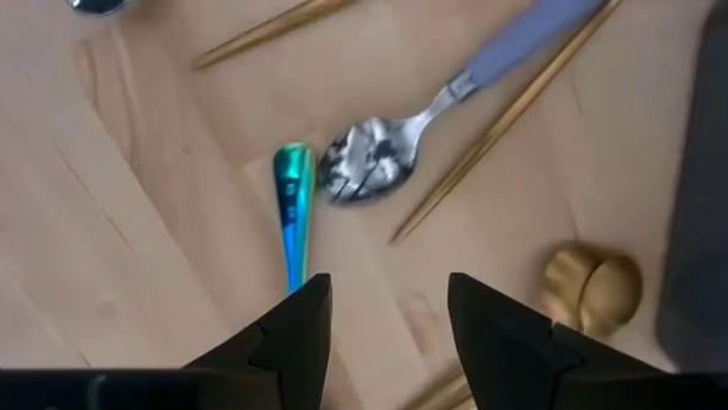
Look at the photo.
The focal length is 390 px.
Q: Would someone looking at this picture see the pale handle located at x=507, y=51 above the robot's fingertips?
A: Yes.
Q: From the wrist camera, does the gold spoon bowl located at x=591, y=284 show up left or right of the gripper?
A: right
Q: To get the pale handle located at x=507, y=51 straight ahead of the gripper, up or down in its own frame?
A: up
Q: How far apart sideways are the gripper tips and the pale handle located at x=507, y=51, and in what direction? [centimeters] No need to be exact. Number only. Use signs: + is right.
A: 5
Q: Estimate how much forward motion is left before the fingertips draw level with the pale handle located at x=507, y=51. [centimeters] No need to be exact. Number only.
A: 7
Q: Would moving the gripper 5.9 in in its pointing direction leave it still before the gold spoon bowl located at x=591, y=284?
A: No.
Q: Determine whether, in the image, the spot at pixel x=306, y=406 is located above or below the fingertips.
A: Below.
